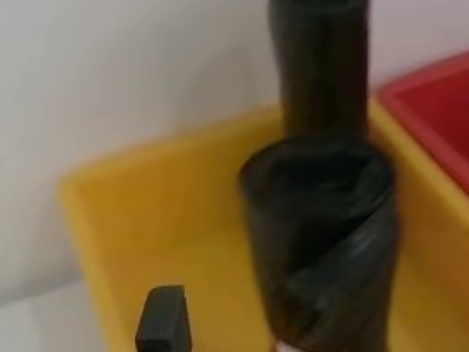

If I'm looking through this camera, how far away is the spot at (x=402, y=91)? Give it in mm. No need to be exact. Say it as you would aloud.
four hundred fourteen millimetres

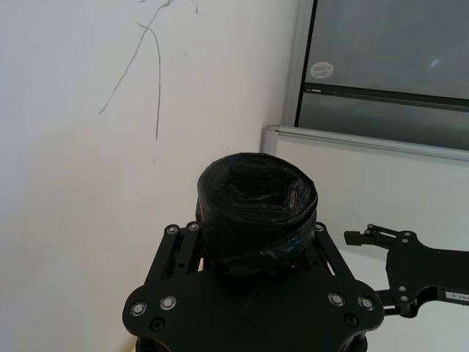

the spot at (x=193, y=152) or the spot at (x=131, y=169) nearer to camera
the spot at (x=131, y=169)

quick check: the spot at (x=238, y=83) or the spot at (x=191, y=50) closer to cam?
the spot at (x=191, y=50)

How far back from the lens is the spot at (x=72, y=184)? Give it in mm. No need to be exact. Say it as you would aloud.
two hundred twenty-eight millimetres

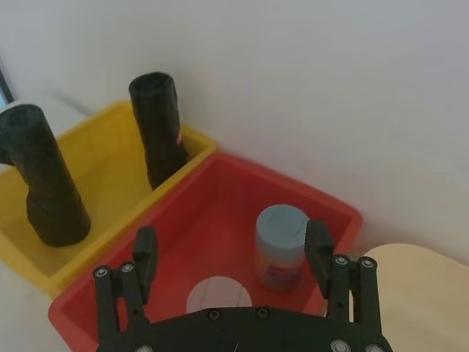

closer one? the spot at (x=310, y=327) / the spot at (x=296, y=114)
the spot at (x=310, y=327)

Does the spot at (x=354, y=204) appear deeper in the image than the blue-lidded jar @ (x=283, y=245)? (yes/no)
yes

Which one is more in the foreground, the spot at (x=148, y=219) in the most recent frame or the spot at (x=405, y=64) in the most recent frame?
the spot at (x=405, y=64) in the most recent frame

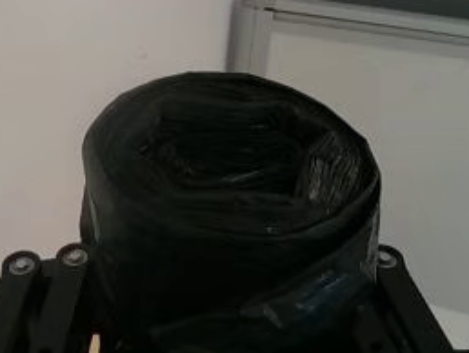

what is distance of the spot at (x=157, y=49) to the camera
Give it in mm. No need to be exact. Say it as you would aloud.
five hundred ninety-nine millimetres

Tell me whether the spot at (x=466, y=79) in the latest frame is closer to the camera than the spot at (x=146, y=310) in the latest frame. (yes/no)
no

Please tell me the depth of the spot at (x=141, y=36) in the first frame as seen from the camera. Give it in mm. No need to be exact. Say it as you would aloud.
three hundred forty-eight millimetres

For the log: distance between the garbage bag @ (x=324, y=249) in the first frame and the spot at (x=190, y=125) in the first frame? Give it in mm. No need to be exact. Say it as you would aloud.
two hundred seven millimetres

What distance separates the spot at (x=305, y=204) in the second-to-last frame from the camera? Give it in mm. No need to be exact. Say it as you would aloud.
three hundred seventy-one millimetres

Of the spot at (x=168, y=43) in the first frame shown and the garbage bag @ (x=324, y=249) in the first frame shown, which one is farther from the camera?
the spot at (x=168, y=43) in the first frame shown

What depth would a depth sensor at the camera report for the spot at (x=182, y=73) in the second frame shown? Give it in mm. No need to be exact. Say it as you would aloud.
three hundred thirty-three millimetres

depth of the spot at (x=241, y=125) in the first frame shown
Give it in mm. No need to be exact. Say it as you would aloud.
four hundred one millimetres

